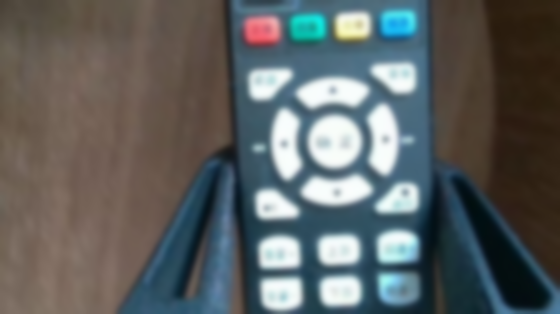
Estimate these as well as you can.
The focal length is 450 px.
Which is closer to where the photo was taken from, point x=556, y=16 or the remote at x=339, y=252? remote at x=339, y=252
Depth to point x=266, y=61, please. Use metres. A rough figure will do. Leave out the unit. 0.10
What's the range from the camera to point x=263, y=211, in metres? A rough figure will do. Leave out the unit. 0.11
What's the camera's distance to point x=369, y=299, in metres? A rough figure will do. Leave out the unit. 0.10
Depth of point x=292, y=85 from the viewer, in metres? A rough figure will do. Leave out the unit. 0.10
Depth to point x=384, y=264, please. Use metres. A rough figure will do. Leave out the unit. 0.10
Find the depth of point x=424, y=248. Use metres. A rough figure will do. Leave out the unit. 0.10
